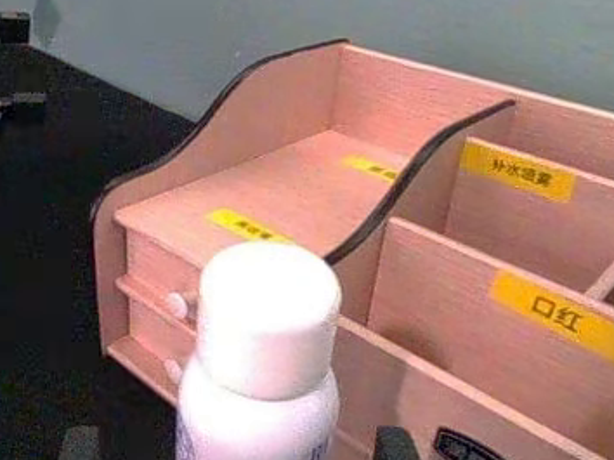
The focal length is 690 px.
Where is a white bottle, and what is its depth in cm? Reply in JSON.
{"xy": [257, 387], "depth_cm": 16.5}
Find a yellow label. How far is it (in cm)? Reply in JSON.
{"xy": [574, 322], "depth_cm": 23.7}
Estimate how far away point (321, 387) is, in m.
0.174
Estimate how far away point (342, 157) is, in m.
0.391
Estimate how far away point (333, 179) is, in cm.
36.4
